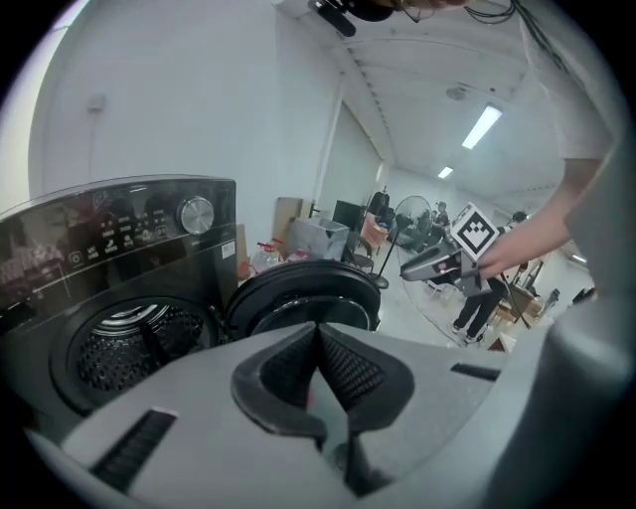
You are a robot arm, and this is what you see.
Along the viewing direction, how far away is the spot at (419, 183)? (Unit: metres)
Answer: 4.69 m
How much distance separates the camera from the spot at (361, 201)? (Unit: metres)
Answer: 4.29 m
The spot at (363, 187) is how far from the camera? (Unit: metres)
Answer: 3.93 m
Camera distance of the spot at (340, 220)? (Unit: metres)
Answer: 2.36 m
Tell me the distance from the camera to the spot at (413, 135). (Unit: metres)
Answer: 2.68 m
